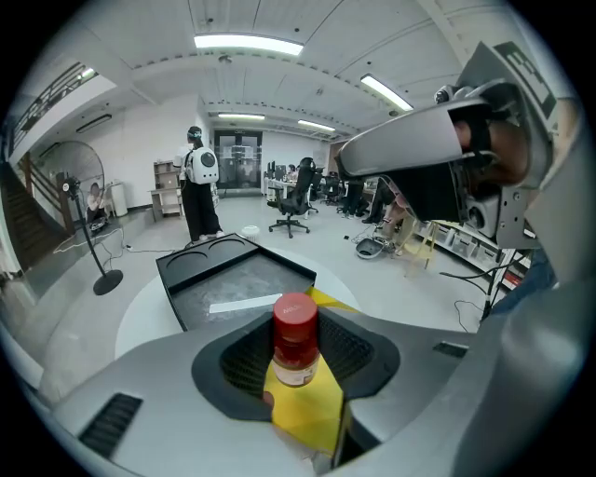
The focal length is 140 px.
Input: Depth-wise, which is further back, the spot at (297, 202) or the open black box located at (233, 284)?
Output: spot at (297, 202)
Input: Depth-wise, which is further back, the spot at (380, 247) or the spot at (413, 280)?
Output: spot at (380, 247)
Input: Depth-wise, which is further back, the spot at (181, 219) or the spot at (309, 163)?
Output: spot at (181, 219)
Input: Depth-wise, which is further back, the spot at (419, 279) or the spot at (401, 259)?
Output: spot at (401, 259)
